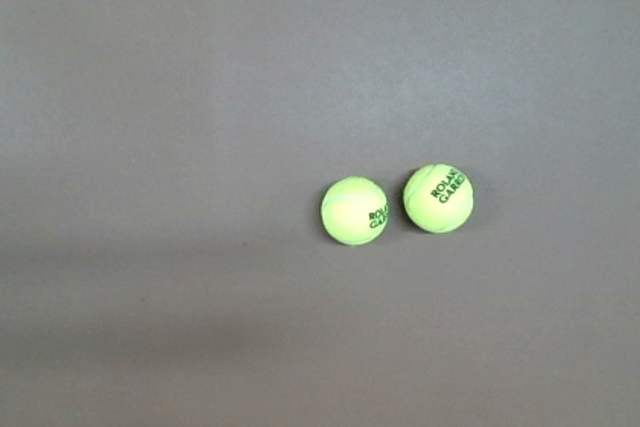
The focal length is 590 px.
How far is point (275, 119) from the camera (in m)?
0.62
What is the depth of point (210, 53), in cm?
60.5
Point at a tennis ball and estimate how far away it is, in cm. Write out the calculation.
Location: (353, 205)
Edge pixels: (354, 177), (354, 243)
Span in the image = 243 - 177 = 66 px
Actual span ≈ 6.6 cm
Distance from the camera = focal length * actual span / span in the image = 590 * 6.6 / 66 = 59.0 cm
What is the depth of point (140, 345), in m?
0.66
